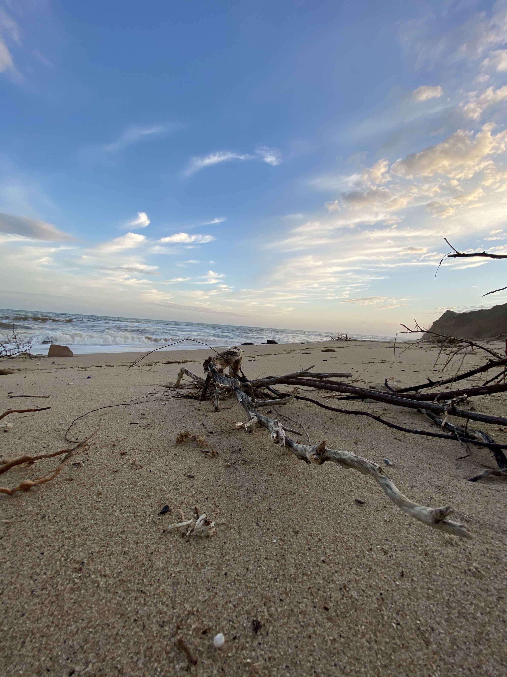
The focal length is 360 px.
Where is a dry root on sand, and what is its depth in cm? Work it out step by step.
Location: (335, 456)
Opposite edges: (207, 368), (470, 537)
Size in the image = sqrt((470 - 207)^2 + (537 - 368)^2) = 313 px
Actual size ≈ 77.0 cm
Distance from the camera = focal length * actual size / size in the image = 360 * 77.0 / 313 = 88.6 cm
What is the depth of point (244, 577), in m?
0.810
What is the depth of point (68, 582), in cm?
78.5
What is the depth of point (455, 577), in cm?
80.4
